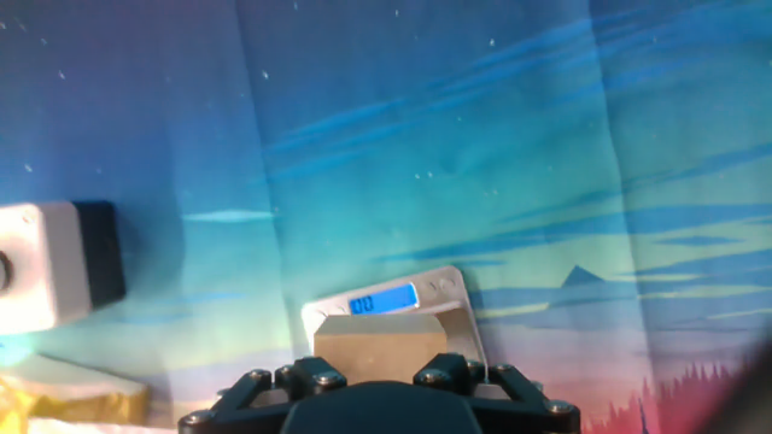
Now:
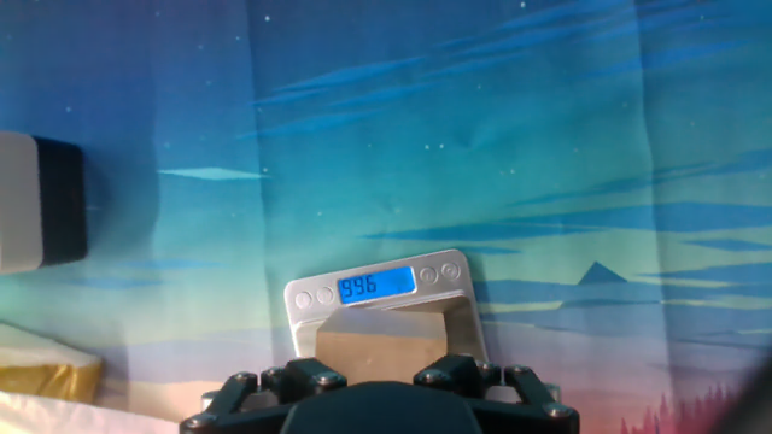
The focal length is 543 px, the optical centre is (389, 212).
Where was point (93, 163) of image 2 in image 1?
[123, 214]
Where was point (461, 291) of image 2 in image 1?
[458, 302]
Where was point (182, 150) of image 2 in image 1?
[201, 196]
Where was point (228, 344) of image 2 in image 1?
[258, 364]
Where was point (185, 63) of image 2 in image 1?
[195, 119]
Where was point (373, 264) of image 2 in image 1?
[378, 283]
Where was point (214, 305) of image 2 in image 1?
[242, 331]
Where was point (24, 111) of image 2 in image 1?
[57, 173]
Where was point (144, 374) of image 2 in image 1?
[184, 395]
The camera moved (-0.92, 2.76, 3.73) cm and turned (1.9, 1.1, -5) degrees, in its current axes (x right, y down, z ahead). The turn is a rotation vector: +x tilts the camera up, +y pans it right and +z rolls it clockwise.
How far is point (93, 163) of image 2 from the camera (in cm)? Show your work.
In image 1: (123, 214)
Lens distortion: small
Corrected for the turn = (123, 214) rotated by (-1.9, -1.1, 5) degrees = (110, 208)
Disparity in y = 208 − 163 = 45 px
Pixels from centre = 208 − 212 = -4 px
Depth = (focal length × move down − pixels from centre × move ahead) / disparity = (543 × 2.76 − (-4) × 3.73) / 45 = (1498.68 − (-14.92)) / 45 = 1513.6 / 45 = 33.6 cm
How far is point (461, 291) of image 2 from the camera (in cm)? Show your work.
In image 1: (458, 302)
Lens distortion: small
Corrected for the turn = (458, 302) rotated by (-1.9, -1.1, 5) degrees = (439, 326)
Disparity in y = 326 − 291 = 35 px
Pixels from centre = 326 − 212 = 114 px
Depth = (focal length × move down − pixels from centre × move ahead) / disparity = (543 × 2.76 − 114 × 3.73) / 35 = (1498.68 − 425.22) / 35 = 1073.46 / 35 = 30.7 cm
